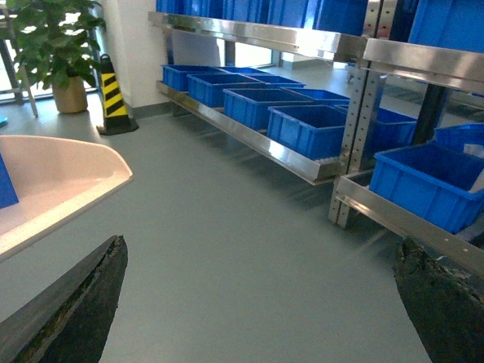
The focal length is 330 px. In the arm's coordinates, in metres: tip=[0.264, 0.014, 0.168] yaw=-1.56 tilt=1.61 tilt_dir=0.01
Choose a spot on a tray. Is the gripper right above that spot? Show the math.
Tray: at (60, 180)
Spot straight below the gripper: below the picture
Error right in the picture ≈ -0.163 m
Error up in the picture ≈ 0.177 m
Picture right, in the arm's axes = (cos(yaw), sin(yaw)) = (cos(-1.56), sin(-1.56)) = (0.011, -1.000)
Picture up, in the arm's axes = (-sin(yaw), cos(yaw)) = (1.000, 0.011)
Move = error right × picture right + error up × picture up = -0.163 × (0.011, -1.000) + 0.177 × (1.000, 0.011) = (0.175, 0.165) m
New position = tip + move = (0.264, 0.014) + (0.175, 0.165) = (0.439, 0.179) m
Distance to move = √(0.175² + 0.165²) = 0.241 m
Lined up (within 0.02 m)? 0.241 ≥ 0.02, so no
